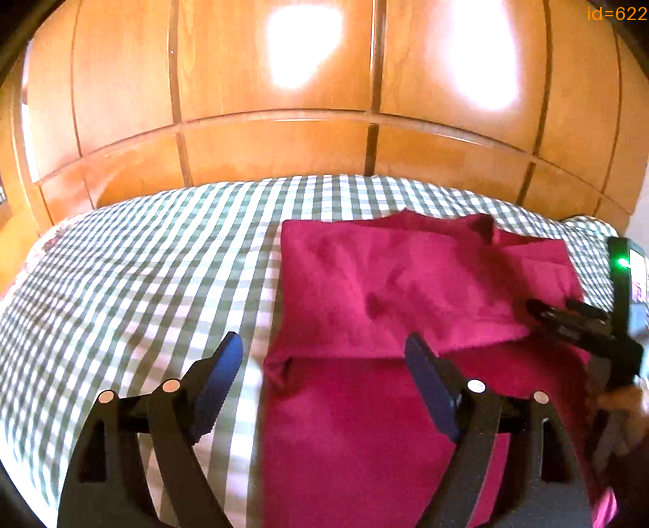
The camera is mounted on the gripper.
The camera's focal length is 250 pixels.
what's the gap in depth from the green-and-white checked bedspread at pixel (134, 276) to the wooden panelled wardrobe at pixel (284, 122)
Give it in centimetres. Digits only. 11.1
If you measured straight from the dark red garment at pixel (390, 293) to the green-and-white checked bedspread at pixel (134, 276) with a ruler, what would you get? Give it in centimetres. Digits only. 33.8
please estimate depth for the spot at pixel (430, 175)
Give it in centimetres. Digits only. 44.2
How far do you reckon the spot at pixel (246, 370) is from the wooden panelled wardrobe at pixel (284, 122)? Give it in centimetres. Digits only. 40.5
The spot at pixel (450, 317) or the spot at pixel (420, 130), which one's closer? spot at pixel (450, 317)
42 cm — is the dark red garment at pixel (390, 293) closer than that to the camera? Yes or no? yes
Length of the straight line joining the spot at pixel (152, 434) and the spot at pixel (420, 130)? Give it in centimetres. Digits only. 50.9
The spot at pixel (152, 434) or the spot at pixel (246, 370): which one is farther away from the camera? spot at pixel (246, 370)
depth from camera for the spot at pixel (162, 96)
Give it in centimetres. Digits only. 33.8
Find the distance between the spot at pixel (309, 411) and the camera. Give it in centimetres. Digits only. 16.4
